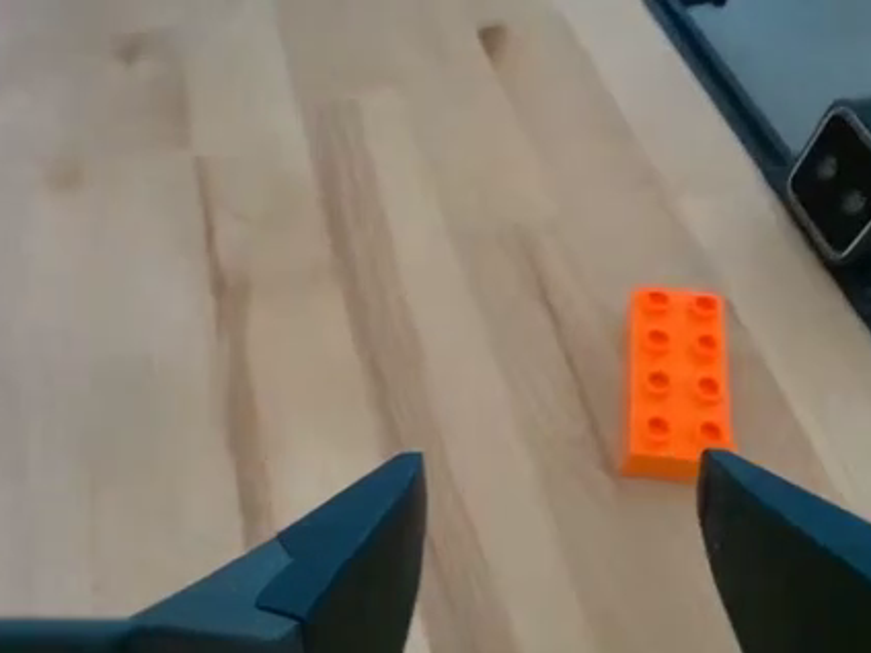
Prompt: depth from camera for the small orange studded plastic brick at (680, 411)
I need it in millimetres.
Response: 221 millimetres

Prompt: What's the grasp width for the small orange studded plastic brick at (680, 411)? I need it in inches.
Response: 1.3 inches

